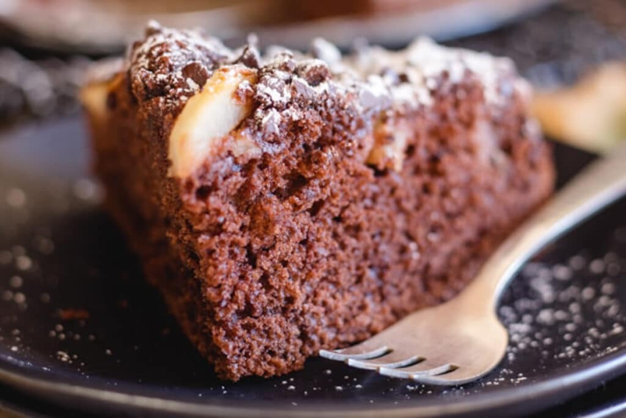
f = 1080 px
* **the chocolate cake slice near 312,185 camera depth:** 0.221 meters
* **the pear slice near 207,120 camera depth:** 0.205 meters
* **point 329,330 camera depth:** 0.234 meters
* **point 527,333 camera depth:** 0.241 meters
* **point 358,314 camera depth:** 0.238 meters
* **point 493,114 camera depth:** 0.267 meters
